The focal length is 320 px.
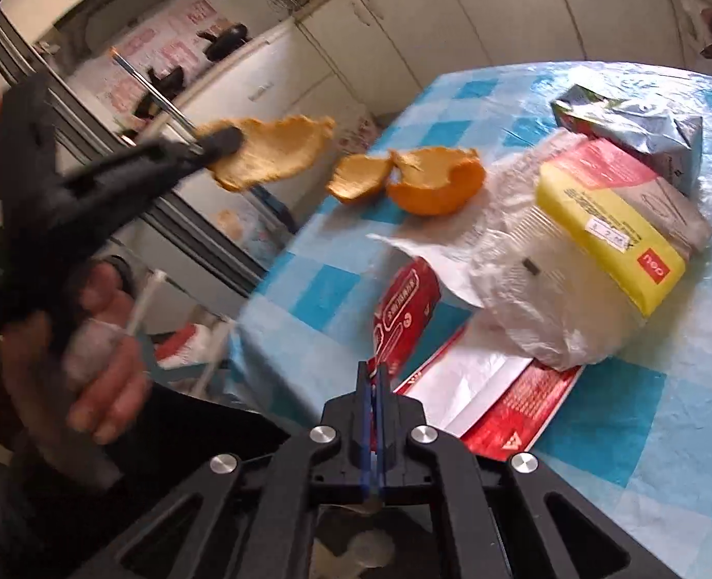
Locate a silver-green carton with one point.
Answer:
(641,130)

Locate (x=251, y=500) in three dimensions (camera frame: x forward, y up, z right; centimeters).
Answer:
(6.1, -5.1, -2.6)

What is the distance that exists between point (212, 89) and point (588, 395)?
1386 mm

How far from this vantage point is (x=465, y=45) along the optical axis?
0.86 meters

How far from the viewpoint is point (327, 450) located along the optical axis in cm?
7.4

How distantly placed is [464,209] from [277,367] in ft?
0.64

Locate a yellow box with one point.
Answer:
(615,228)

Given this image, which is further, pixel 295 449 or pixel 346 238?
pixel 346 238

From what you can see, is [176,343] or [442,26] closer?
[176,343]

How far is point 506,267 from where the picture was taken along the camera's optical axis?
148mm

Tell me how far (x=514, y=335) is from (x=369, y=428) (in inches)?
3.53

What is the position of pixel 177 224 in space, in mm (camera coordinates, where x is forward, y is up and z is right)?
(554, 131, -358)

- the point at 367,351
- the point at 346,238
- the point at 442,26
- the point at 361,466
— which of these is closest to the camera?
the point at 361,466

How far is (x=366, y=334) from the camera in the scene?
0.22 meters

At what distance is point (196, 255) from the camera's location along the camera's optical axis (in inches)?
24.14

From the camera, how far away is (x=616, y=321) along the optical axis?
103mm

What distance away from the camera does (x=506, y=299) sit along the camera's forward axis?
0.14 meters

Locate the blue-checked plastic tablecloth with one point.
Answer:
(657, 440)

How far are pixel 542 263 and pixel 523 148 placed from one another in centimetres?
16.4

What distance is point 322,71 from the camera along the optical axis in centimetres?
126.5

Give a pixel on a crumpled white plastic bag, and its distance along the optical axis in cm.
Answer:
[538,280], 13.4 cm
